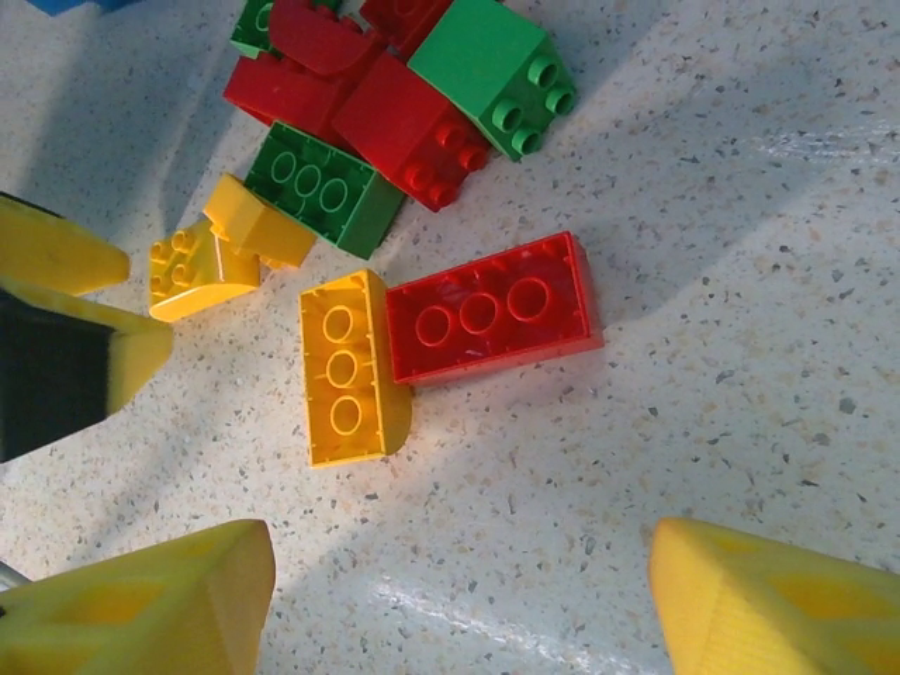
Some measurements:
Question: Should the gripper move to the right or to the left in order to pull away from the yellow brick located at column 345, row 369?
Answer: Right.

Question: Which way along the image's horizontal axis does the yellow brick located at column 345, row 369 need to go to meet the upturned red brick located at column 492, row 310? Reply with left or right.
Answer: Right.

